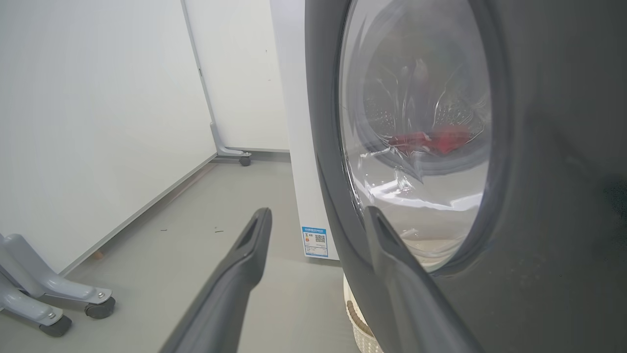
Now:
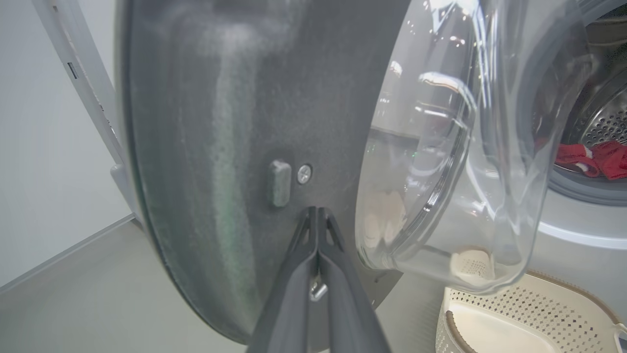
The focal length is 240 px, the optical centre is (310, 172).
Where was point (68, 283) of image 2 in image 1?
out of view
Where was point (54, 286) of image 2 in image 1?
out of view
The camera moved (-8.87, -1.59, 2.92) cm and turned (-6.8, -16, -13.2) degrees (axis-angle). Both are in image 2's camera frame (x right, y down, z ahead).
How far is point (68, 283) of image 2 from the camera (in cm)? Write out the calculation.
In image 1: out of view, so can't triangulate
Depth by eye ~ 57.2 cm
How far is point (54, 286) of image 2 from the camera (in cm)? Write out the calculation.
In image 1: out of view, so can't triangulate
Depth by eye ~ 56.6 cm
